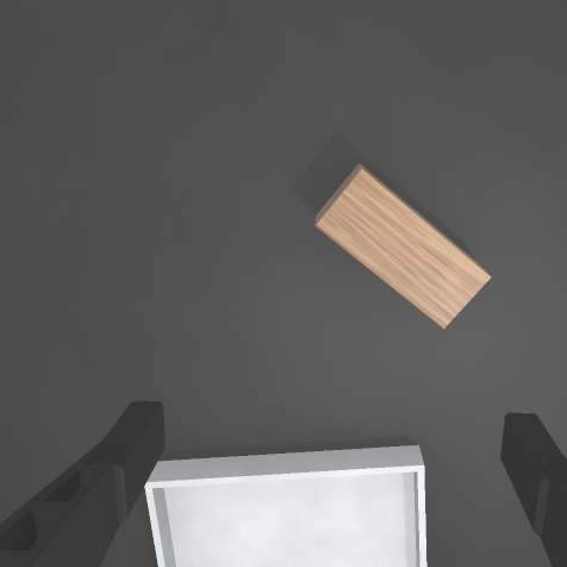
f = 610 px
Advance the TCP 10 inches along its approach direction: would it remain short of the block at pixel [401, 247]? No
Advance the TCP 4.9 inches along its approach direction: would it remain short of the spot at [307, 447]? Yes
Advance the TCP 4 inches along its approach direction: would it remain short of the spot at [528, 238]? Yes
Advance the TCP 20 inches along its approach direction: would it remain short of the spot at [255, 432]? No
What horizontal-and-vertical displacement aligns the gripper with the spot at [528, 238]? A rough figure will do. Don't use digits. Right by four inches, up by zero inches
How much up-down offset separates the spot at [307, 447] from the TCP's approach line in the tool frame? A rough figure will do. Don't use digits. Down by five inches
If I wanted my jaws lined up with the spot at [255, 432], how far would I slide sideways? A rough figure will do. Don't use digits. Left by two inches
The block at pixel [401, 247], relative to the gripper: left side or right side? Right
